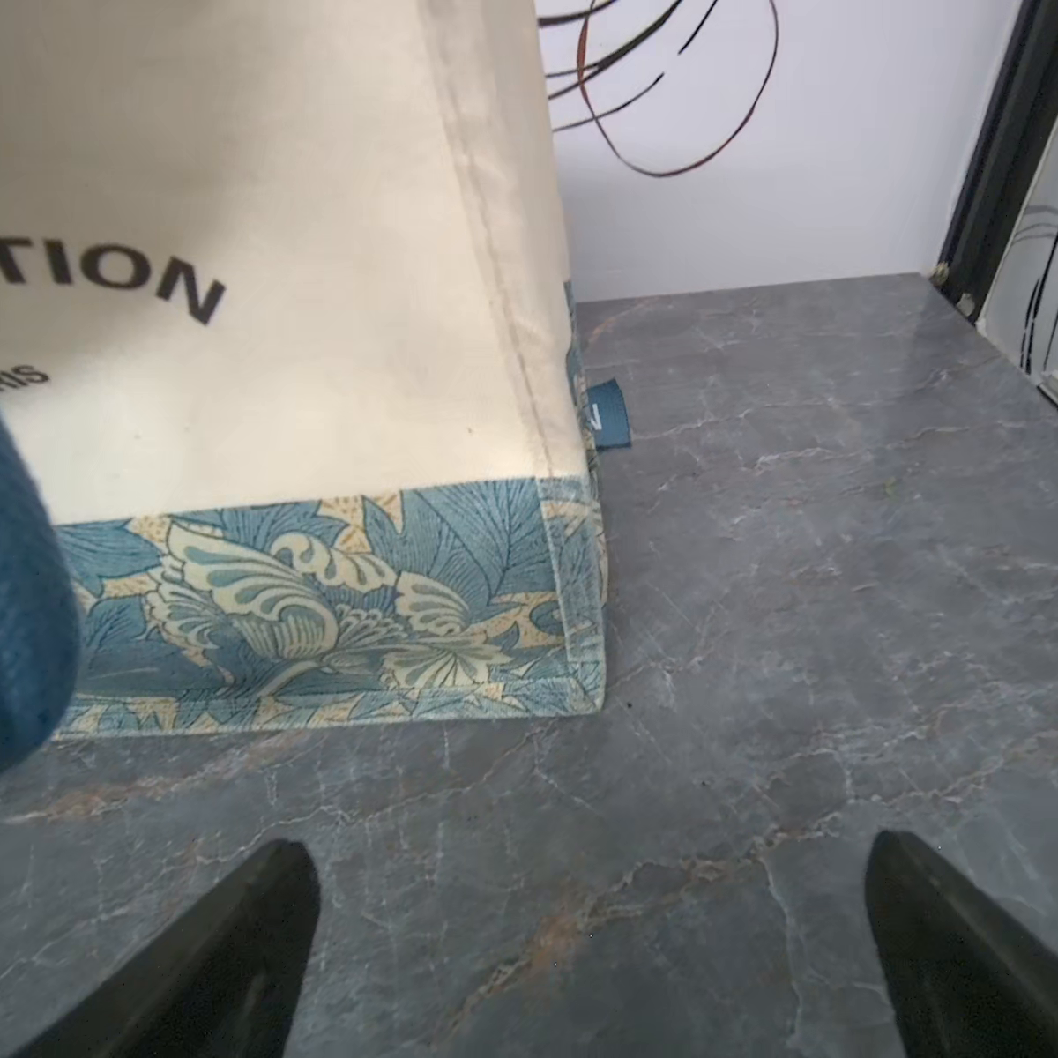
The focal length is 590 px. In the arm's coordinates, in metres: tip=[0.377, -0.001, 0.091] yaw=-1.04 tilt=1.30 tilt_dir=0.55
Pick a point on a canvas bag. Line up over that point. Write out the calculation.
Canvas bag: at (221, 214)
Where the gripper would land: (615, 1000)
Gap right in the image ≈ -0.068 m
Gap up in the image ≈ 0.085 m
Image right, in the arm's axes = (cos(yaw), sin(yaw)) = (cos(-1.04), sin(-1.04)) = (0.506, -0.862)
Image up, in the arm's axes = (-sin(yaw), cos(yaw)) = (0.862, 0.506)
Move = gap right × image right + gap up × image up = -0.068 × (0.506, -0.862) + 0.085 × (0.862, 0.506) = (0.039, 0.102) m
Goal = tip + move = (0.377, -0.001) + (0.039, 0.102) = (0.416, 0.101) m
Length of the move = √(0.039² + 0.102²) = 0.109 m
Lined up already (within 0.02 m)? 0.109 ≥ 0.02, so no
